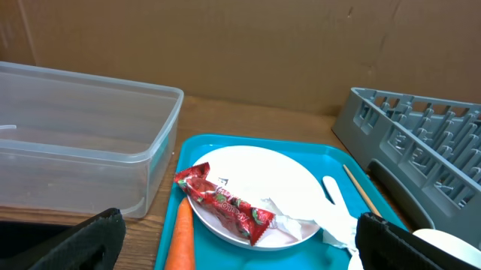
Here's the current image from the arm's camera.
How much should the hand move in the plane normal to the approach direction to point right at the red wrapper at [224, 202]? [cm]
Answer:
2 cm to the left, then 11 cm down
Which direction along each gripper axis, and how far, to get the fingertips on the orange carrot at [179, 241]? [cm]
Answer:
6 cm to the left, then 13 cm down, then 10 cm forward
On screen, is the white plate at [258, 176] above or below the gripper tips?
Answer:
above
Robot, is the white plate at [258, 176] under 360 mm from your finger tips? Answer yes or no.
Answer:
yes
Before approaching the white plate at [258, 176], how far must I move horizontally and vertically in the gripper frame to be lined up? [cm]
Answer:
3 cm to the right, then 14 cm down
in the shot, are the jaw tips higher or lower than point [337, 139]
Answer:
lower
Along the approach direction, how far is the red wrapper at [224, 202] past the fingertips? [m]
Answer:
about 0.13 m
